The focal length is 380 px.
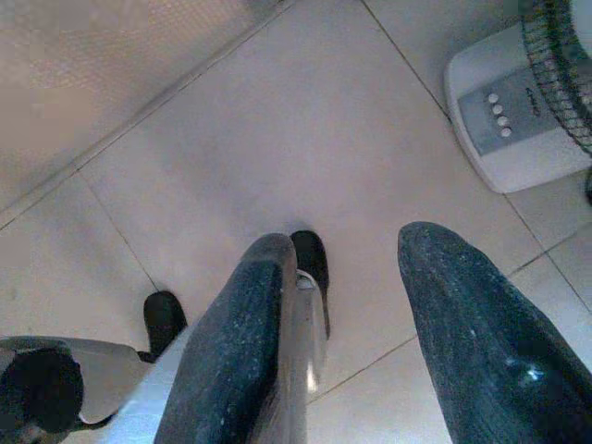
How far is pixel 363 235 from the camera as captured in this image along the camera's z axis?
62.6 cm

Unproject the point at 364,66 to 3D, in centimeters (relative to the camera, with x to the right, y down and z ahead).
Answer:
(11.3, -24.8, 61.7)

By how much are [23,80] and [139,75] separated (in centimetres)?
17.1

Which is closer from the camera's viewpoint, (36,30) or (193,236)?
(36,30)

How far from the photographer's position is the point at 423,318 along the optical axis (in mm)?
84

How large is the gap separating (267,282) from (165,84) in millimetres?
656

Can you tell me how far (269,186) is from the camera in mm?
642

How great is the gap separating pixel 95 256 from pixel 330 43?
0.559 meters

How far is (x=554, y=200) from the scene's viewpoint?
58.2 centimetres

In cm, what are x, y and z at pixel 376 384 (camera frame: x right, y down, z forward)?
(13.5, 28.4, 62.5)

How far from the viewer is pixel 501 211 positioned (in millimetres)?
594

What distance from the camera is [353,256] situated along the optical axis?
24.70 inches

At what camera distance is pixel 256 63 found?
0.627 meters

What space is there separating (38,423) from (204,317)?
33.1cm

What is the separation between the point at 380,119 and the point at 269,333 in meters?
0.602

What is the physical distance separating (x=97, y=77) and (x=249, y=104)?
0.234 metres

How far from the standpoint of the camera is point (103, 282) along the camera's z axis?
0.679m

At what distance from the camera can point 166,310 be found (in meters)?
0.645

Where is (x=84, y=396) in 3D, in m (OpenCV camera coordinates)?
(-0.201, 0.171, 0.349)

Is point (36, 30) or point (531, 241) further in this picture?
point (531, 241)
